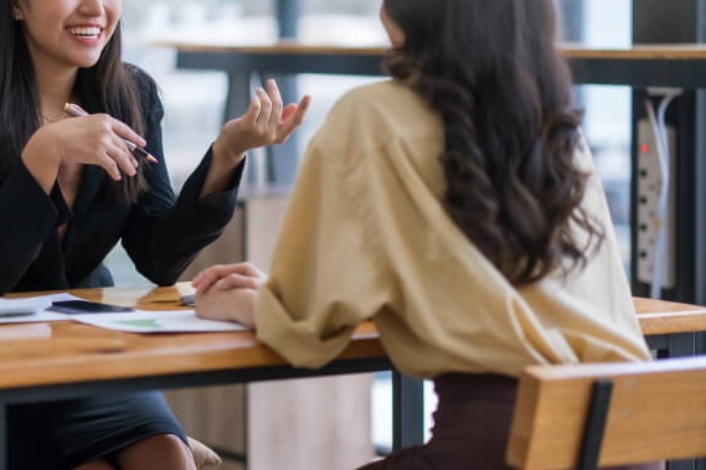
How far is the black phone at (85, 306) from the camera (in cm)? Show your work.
Opposite edges: (50, 305), (134, 309)
True span across the line of sight: about 11.9 cm
Span in pixels = sqrt((134 - 50)^2 + (309 - 305)^2) = 84 px
Focal length: about 2900 px
Distance = focal length * true span / span in pixels = 2900 * 11.9 / 84 = 410.8 cm
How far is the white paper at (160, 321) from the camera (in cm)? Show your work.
Opposite edges: (82, 323), (237, 324)
True span across the line of sight: about 20.5 cm
Span in pixels = sqrt((237 - 82)^2 + (324 - 323)^2) = 155 px
Distance = focal length * true span / span in pixels = 2900 * 20.5 / 155 = 383.5 cm
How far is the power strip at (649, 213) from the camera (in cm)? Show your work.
Opposite edges: (651, 120), (647, 285)
True span across the line of sight: about 34.4 cm
Span in pixels = sqrt((651 - 647)^2 + (285 - 120)^2) = 165 px
Distance = focal length * true span / span in pixels = 2900 * 34.4 / 165 = 604.6 cm
